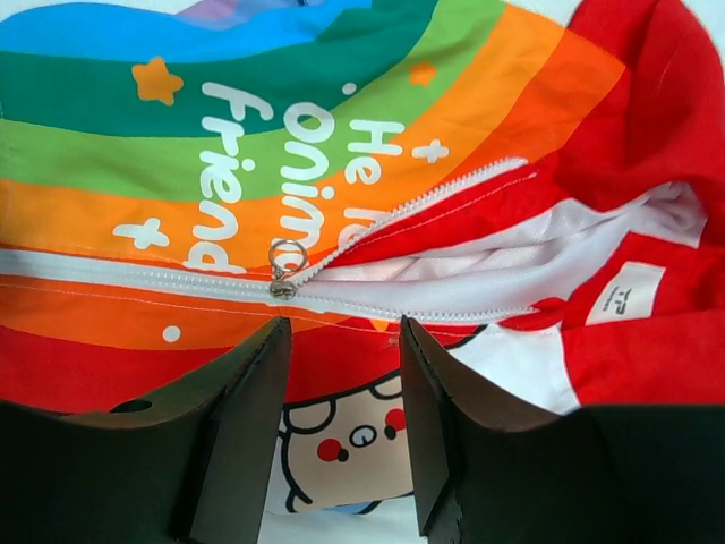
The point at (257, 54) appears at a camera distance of 8.7 inches.
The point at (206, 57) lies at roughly 8.5 inches from the camera.
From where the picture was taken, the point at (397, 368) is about 8.7 inches away.
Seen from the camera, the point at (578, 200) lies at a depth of 8.9 inches.
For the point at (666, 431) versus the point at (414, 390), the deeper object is the point at (414, 390).
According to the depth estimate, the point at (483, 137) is 9.5 inches from the camera.
